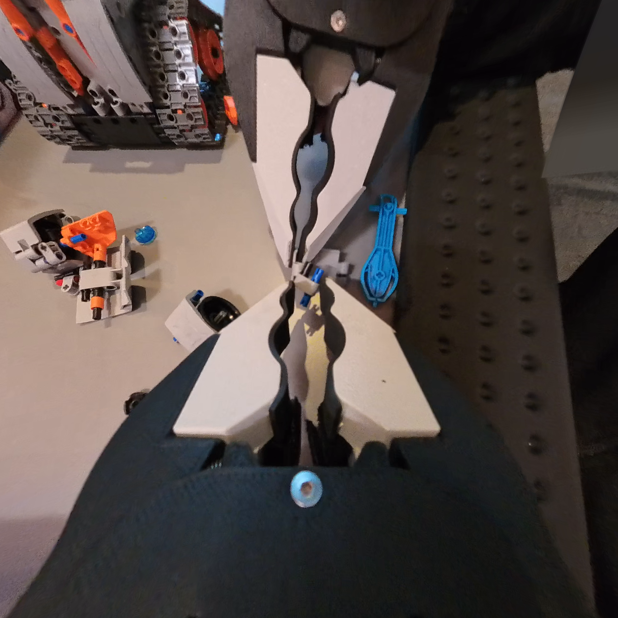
closest to lens, point 426,382 or point 484,227 ... point 426,382
point 502,202 depth estimate ... 18 cm
Distance (point 502,202, point 272,315) ... 19 cm
point-to-point distance point 569,351–point 426,382 ... 21 cm
closer to viewer point 425,192 vs point 272,315 ... point 272,315
distance camera to point 569,351 ... 20 cm
sensor-to-point 575,349 distance ... 19 cm
distance point 484,227 to point 575,349 ... 12 cm
